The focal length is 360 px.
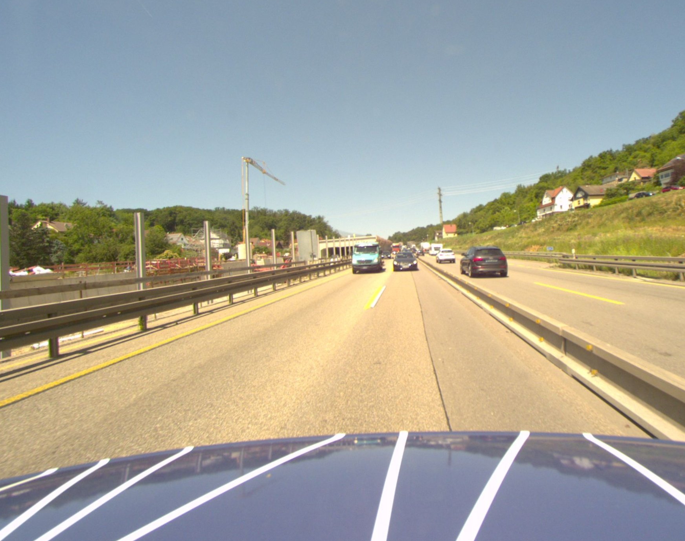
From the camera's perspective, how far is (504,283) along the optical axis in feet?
49.1

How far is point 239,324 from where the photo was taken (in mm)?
9487

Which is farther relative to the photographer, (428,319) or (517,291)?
(517,291)

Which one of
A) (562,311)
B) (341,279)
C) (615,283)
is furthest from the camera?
(341,279)

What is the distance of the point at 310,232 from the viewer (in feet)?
79.8

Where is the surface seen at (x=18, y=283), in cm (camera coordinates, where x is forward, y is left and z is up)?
(3459, 2578, -90)

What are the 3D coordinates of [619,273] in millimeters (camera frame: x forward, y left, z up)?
(15146, -13356, -195)

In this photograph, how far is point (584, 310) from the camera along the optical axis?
799 cm

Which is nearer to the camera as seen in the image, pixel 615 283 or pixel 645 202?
pixel 615 283

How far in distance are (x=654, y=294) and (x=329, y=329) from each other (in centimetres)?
999

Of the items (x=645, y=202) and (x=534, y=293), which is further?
(x=645, y=202)

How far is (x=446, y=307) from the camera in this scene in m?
9.83

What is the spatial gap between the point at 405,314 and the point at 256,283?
6872mm

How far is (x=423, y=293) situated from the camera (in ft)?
43.1

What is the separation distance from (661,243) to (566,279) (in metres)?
12.8

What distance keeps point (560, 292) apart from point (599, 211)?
6527 cm

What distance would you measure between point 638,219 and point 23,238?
9400 cm

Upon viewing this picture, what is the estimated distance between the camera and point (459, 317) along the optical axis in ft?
27.1

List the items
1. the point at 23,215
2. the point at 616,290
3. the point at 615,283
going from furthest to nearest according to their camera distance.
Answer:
1. the point at 23,215
2. the point at 615,283
3. the point at 616,290

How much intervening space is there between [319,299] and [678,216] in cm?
5355

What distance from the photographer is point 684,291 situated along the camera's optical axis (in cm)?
966

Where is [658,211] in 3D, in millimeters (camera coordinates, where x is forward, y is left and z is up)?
(44179, -45679, 8347)

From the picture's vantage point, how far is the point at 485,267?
15.4 metres
